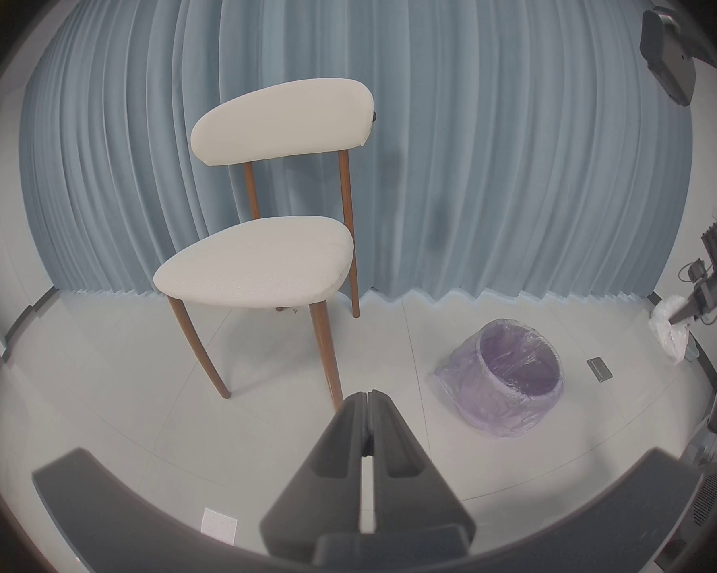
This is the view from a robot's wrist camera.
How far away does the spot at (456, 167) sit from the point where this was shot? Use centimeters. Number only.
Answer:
60.1
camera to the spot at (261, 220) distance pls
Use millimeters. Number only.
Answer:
532
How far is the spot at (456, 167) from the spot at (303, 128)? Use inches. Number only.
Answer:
19.4
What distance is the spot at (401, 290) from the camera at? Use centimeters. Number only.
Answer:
91.2
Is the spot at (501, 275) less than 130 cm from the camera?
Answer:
yes
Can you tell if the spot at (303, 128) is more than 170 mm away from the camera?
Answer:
yes
